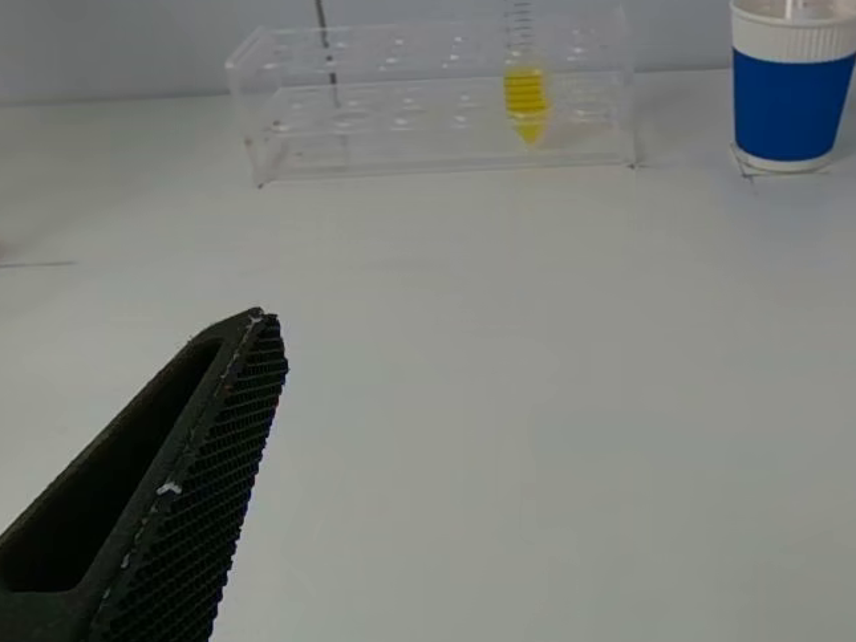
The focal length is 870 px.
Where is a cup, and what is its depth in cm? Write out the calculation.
Location: (796, 45)
Endpoints: (733, 78), (850, 78)
Size in the image = 850 - 733 = 117 px
Physical size ≈ 6.3 cm
Distance = focal length × physical size / size in the image = 870 × 6.3 / 117 = 46.8 cm
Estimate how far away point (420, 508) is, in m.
0.306
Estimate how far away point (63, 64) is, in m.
0.661
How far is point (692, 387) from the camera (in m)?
0.355
